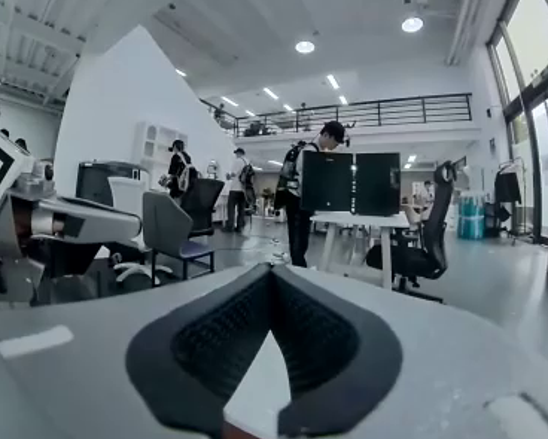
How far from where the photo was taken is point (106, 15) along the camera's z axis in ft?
4.350

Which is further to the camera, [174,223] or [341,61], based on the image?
[341,61]

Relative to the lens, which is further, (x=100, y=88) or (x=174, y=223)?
(x=100, y=88)

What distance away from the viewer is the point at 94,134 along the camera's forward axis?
7.603ft

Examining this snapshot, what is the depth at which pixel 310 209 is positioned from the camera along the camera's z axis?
172.2cm

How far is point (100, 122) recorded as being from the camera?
7.742 ft

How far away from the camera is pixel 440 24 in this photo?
3580 millimetres

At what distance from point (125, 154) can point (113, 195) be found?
1.816 m

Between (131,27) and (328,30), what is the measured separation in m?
5.770

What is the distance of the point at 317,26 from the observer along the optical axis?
4.694m

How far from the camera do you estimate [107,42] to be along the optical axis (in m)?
1.567

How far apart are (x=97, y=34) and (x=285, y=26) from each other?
528.9cm

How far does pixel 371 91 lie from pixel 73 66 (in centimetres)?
719.2

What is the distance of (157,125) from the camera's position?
3358 millimetres

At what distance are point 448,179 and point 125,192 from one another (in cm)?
237.1

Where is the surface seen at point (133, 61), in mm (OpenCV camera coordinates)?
(-2234, -2310, 2560)

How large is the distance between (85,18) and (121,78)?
111.4cm

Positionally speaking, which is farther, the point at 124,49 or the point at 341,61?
the point at 341,61

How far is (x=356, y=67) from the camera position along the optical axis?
18.194 feet

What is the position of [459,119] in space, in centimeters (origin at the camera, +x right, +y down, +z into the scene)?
(497.2, -232.4, 457.0)

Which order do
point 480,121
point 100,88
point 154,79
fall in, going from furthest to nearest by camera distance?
point 480,121, point 154,79, point 100,88

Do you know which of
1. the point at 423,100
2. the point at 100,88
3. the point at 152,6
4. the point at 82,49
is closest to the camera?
the point at 152,6

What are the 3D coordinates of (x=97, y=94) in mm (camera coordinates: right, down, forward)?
(-2341, -1485, 2167)
